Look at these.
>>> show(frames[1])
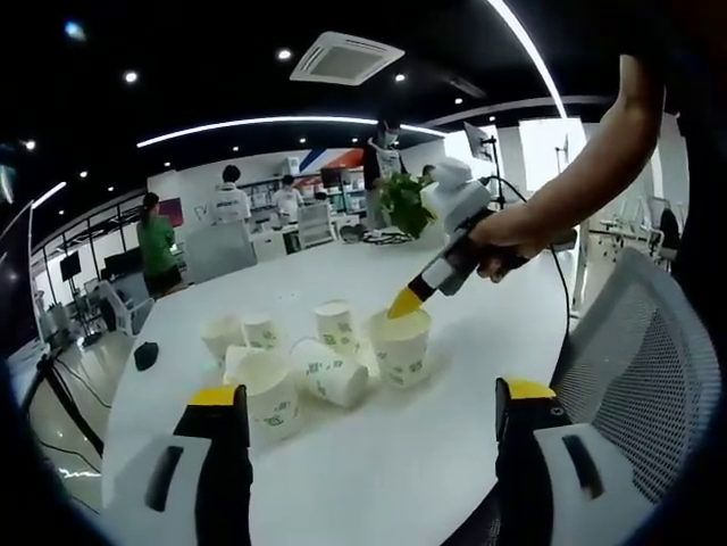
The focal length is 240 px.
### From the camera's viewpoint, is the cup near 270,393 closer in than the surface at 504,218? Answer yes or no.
Yes

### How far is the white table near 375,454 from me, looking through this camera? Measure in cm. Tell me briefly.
Around 18.7 centimetres.

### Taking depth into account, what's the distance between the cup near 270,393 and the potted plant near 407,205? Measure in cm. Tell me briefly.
It comes to 76.4 centimetres.

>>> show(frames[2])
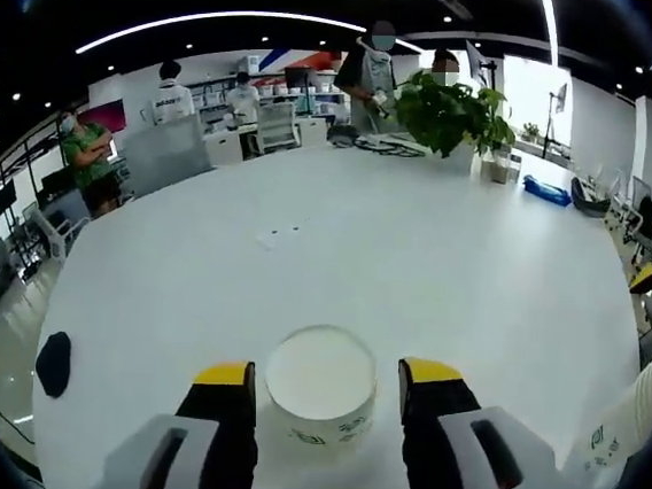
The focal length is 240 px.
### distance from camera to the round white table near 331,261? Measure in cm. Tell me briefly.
Roughly 30.6 centimetres from the viewpoint.

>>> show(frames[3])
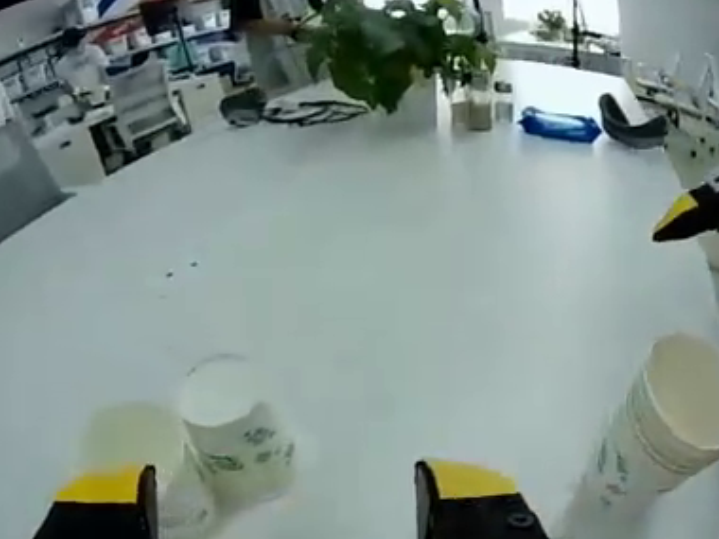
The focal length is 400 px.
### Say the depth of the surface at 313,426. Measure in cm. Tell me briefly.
Roughly 27.1 centimetres from the viewpoint.

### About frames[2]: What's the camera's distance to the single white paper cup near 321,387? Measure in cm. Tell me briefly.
9.3 centimetres from the camera.

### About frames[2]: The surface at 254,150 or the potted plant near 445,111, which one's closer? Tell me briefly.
I'd say the potted plant near 445,111.

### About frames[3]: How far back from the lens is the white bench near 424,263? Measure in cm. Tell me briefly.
I'd estimate 42.0 centimetres.

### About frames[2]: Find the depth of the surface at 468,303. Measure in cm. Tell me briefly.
22.7 centimetres or so.

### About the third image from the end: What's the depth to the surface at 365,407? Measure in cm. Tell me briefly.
That's 25.1 centimetres.

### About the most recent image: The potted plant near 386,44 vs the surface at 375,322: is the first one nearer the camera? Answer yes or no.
No

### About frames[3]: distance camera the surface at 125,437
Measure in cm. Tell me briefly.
17.4 centimetres from the camera.

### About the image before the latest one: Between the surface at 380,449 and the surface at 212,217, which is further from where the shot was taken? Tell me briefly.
The more distant is the surface at 212,217.

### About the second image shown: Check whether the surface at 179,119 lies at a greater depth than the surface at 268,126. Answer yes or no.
No

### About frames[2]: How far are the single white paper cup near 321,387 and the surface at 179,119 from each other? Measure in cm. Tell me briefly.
About 143.1 centimetres, straight-line.

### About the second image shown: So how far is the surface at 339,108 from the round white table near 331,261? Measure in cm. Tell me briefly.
The distance is about 577.0 centimetres.

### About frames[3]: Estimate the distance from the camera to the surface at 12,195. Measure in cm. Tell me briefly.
Roughly 94.2 centimetres.

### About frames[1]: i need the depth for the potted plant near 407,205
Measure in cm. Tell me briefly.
Approximately 82.8 centimetres.

